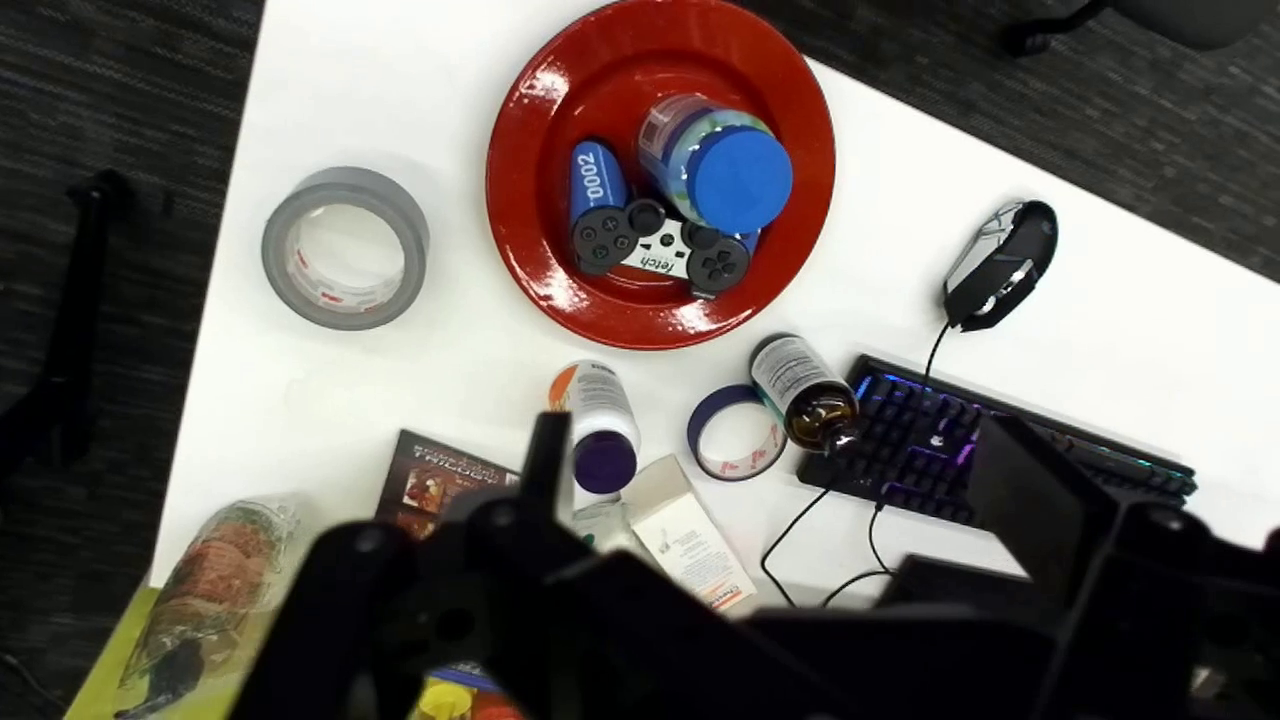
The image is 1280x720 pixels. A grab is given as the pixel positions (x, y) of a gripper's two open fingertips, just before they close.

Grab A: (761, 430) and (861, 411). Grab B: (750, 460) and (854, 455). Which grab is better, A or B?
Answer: A

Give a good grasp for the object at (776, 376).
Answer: [[774, 438], [855, 375]]

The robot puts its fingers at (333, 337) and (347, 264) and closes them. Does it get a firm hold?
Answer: Yes

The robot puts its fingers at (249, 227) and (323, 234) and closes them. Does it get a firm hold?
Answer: Yes

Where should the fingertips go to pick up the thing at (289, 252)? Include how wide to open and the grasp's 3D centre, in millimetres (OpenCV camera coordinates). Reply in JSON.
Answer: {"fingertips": [[260, 202], [320, 230]], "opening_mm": 39, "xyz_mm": [-236, -97, 493]}

